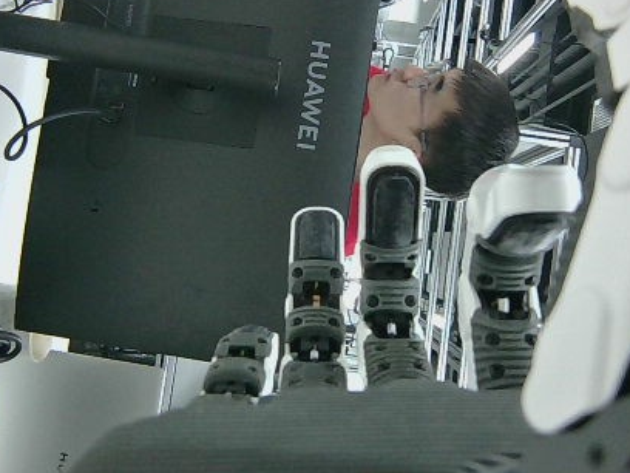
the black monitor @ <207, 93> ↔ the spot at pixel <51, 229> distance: 0.205 meters.
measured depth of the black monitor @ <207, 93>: 0.695 meters.
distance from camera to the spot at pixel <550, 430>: 0.093 meters.
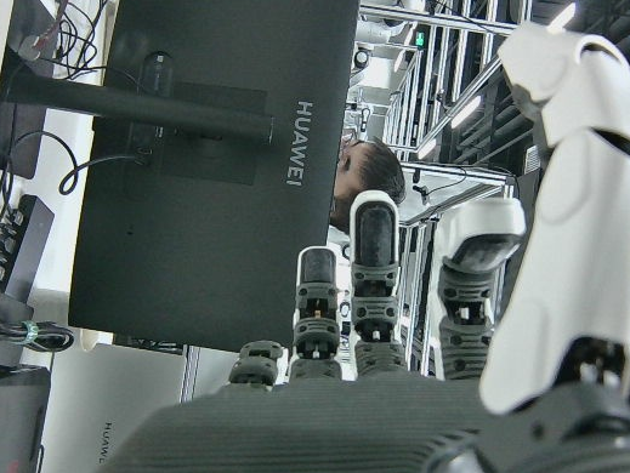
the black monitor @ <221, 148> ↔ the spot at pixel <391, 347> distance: 0.544 meters.
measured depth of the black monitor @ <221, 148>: 0.709 meters.
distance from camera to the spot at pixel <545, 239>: 0.095 meters.
